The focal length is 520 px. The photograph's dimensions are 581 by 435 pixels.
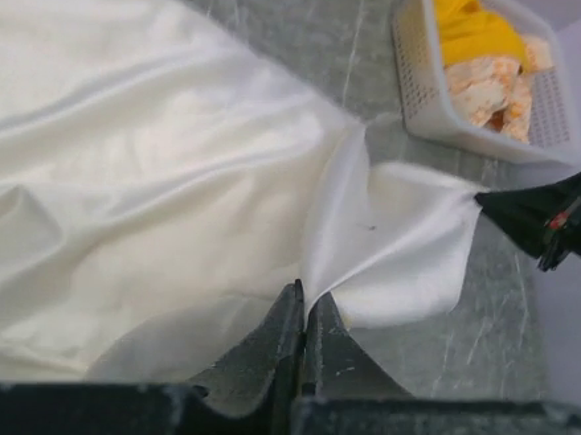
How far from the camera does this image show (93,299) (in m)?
0.36

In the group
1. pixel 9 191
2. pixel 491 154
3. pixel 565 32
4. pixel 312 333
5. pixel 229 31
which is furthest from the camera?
pixel 565 32

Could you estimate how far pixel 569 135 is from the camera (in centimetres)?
81.5

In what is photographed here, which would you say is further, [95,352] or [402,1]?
[402,1]

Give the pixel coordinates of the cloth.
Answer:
(109, 181)

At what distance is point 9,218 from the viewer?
1.150 feet

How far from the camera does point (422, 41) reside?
672mm

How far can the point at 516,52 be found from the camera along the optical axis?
0.68 metres

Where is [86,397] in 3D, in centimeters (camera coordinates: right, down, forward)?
(-1.3, 1.2, 3.4)

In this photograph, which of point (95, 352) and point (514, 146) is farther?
point (514, 146)

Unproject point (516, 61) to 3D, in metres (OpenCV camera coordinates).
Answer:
(0.299, -0.206, 0.667)

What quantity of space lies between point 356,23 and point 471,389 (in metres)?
0.53

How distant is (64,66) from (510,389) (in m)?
0.68

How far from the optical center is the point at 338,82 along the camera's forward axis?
684 millimetres

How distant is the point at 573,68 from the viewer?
2.821 feet

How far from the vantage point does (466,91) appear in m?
0.65

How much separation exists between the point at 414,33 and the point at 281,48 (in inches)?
7.58

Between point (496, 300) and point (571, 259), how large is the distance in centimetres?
16.8
